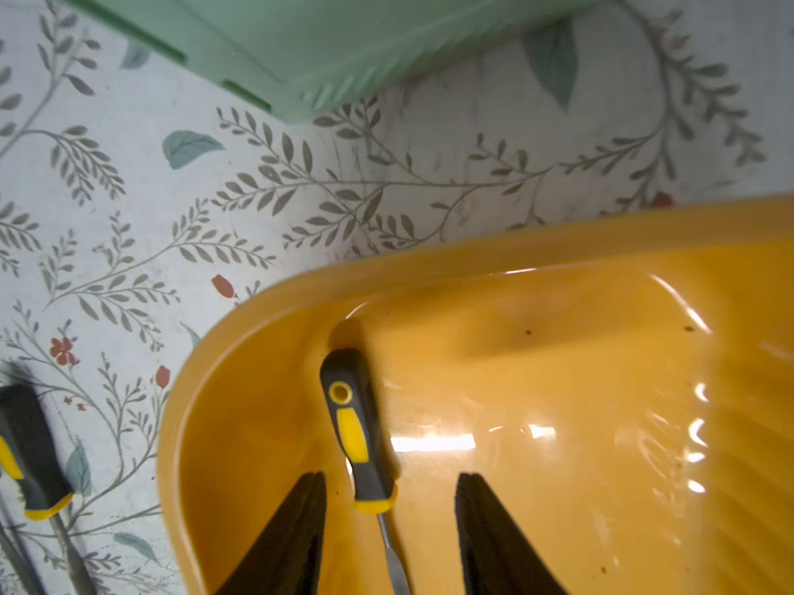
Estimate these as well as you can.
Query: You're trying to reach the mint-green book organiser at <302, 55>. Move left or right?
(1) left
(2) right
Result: (1)
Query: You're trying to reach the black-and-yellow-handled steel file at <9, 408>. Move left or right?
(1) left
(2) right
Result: (1)
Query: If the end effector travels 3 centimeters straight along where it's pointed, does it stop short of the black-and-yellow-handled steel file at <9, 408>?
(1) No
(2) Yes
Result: (2)
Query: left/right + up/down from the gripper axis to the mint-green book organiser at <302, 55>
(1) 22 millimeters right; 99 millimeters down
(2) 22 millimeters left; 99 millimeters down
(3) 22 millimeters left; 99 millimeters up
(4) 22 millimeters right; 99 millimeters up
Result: (3)
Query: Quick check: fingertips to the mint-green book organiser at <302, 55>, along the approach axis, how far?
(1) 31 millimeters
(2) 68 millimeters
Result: (1)
